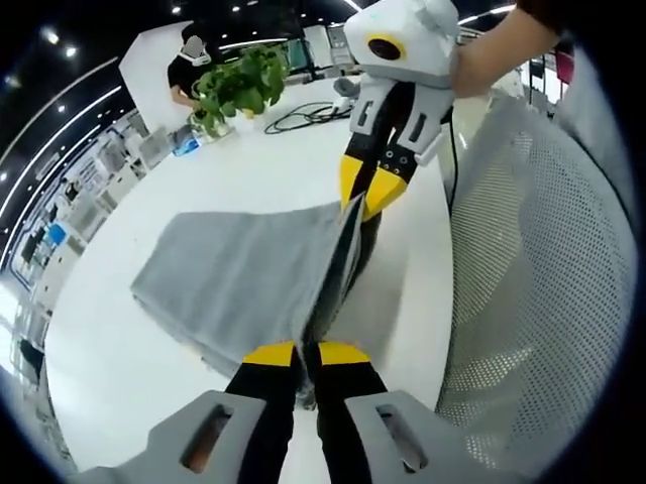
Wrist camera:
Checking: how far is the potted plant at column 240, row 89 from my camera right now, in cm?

Approx. 49.1 centimetres

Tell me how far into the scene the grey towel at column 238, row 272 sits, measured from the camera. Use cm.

Approx. 23.7 centimetres

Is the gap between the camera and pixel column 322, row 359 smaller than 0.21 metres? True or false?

True

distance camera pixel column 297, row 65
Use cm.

Approx. 124.7 centimetres

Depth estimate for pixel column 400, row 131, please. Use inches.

Approx. 5.5 inches

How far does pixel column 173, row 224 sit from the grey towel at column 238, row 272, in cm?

Approx. 22.2 centimetres

